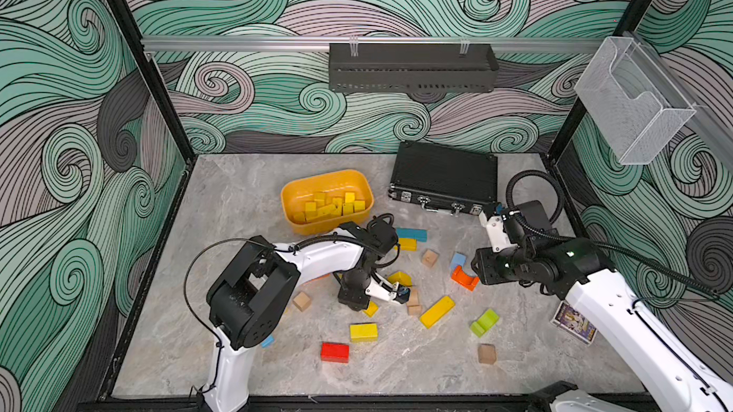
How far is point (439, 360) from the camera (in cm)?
83.7
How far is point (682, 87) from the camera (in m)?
0.777
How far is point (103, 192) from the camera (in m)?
0.860
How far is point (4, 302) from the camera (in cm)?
61.8
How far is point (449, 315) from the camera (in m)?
0.905
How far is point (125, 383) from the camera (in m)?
0.804
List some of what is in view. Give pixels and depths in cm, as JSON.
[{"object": "black electronics box", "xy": [426, 175], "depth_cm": 112.1}, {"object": "green arch block", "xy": [489, 320], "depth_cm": 87.6}, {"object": "yellow block near red", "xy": [359, 333], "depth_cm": 84.0}, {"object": "natural wood square block", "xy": [429, 258], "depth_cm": 97.3}]
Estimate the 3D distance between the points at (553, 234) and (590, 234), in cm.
62.4
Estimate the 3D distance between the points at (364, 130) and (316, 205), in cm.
30.7
